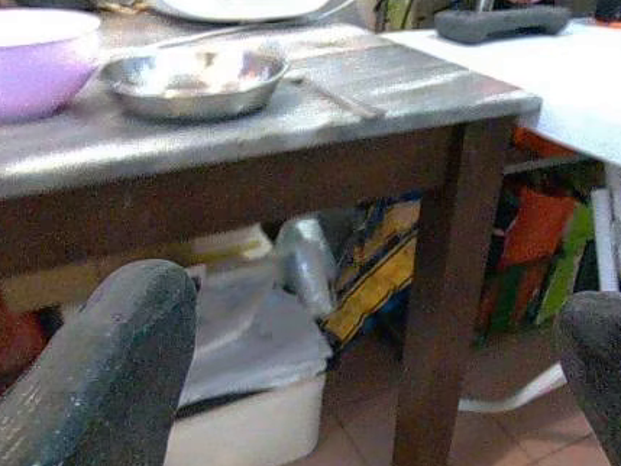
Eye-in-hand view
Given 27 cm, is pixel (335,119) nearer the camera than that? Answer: no
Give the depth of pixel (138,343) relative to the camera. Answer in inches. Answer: 2.9 in
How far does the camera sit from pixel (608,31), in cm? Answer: 86.6 cm
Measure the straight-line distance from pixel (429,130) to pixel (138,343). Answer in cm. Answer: 51.6 cm
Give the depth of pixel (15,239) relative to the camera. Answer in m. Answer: 0.424 m
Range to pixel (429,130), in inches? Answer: 22.0 in
